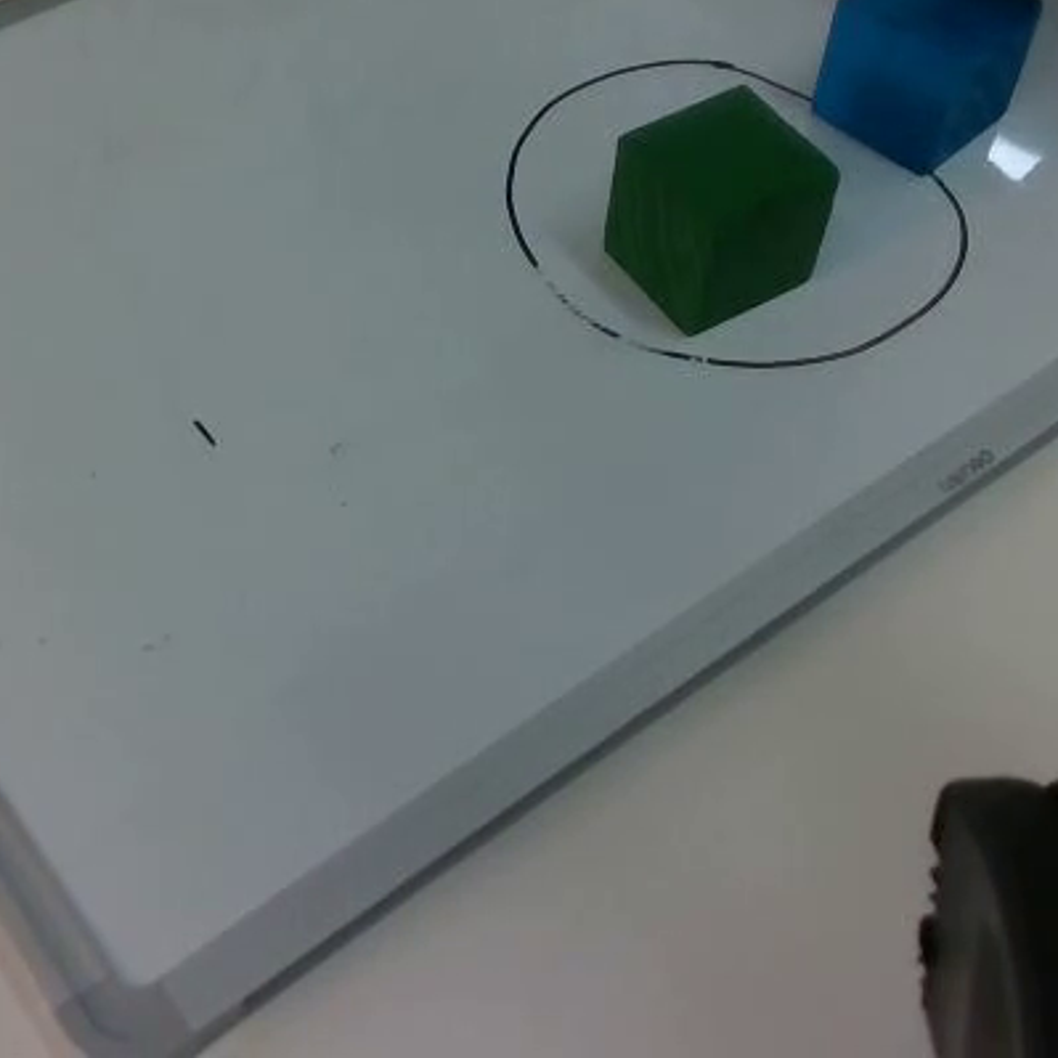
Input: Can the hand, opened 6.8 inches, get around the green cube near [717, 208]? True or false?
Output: true
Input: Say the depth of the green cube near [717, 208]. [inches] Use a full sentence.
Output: The photo places the green cube near [717, 208] at a depth of 19.1 inches.
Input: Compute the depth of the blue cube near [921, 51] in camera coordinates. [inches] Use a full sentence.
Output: From where the picture was taken, the blue cube near [921, 51] is about 21.1 inches away.
